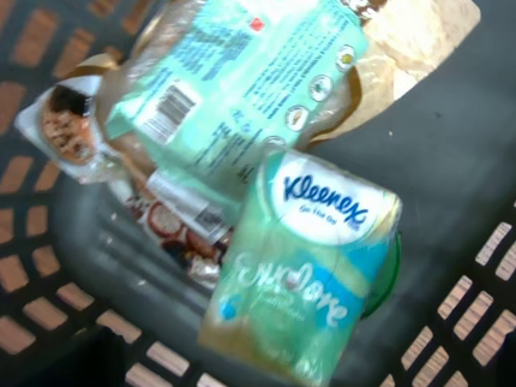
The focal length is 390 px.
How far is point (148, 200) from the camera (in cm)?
21.6
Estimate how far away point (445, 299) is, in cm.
22.3
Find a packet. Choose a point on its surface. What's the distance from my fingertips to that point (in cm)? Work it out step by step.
Where the fingertips would meet: pixel (303, 349), depth ~ 9.5 cm
Packet: pixel (315, 230), depth ~ 12.9 cm
Ahead = object depth - fingertip depth = 12.9 - 9.5 = 3.4 cm
Right of the fingertips ~ 0.4 cm
Down from the fingertips ~ -2.8 cm
Total distance = sqrt(ahead**2 + right**2 + down**2) = sqrt(3.4**2 + 0.4**2 + (-2.8)**2) = 4.4 cm
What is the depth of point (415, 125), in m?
0.231
